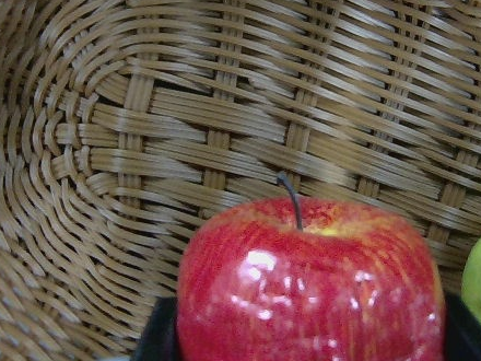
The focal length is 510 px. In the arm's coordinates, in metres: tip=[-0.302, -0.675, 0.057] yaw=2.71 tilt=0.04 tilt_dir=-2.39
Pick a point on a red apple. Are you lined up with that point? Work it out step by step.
Red apple: pixel (311, 303)
Spot straight below the gripper: (307, 319)
Gap right in the picture ≈ -0.002 m
Gap up in the picture ≈ 0.022 m
Picture right, in the arm's axes = (cos(yaw), sin(yaw)) = (cos(2.71), sin(2.71)) = (-0.908, 0.418)
Picture up, in the arm's axes = (-sin(yaw), cos(yaw)) = (-0.418, -0.908)
Move = gap right × picture right + gap up × picture up = -0.002 × (-0.908, 0.418) + 0.022 × (-0.418, -0.908) = (-0.007, -0.021) m
Target = tip + move = (-0.302, -0.675) + (-0.007, -0.021) = (-0.309, -0.696) m
Distance to move = √((-0.007)² + (-0.021)²) = 0.022 m
Lined up (within 0.02 m)? 0.022 ≥ 0.02, so no
